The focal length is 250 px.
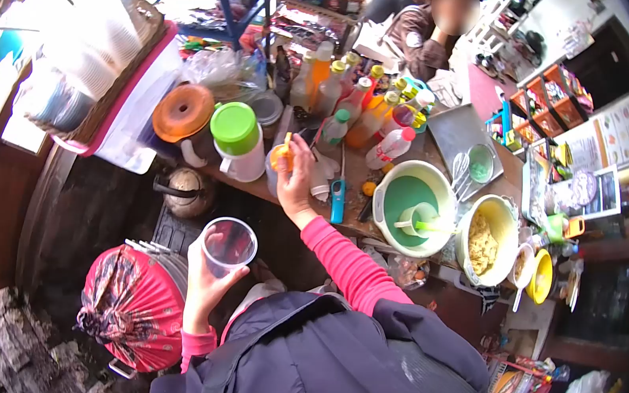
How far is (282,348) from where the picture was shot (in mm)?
233

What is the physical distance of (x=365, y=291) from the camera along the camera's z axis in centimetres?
39.1

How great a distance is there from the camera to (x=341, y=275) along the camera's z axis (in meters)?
0.429

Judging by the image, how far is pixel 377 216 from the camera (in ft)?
2.004

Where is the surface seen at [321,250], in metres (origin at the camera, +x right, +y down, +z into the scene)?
(0.013, 0.101, 0.451)

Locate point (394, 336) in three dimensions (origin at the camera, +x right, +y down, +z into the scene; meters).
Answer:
(0.088, 0.149, 0.221)

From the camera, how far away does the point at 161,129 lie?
41.3cm

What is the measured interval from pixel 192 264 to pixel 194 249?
0.083ft

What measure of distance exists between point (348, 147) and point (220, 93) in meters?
0.399

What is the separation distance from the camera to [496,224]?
720 mm

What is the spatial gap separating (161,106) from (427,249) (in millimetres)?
759

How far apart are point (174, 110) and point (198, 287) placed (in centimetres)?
35.5

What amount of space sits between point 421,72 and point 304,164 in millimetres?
623

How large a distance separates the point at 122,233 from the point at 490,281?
1582 mm

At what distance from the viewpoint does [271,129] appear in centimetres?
62.3

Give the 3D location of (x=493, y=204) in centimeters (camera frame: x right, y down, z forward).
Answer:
(64.3, 2.9, 70.6)

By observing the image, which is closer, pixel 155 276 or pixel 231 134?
pixel 231 134

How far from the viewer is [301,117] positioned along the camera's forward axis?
0.667 metres

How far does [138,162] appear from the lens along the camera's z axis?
579mm
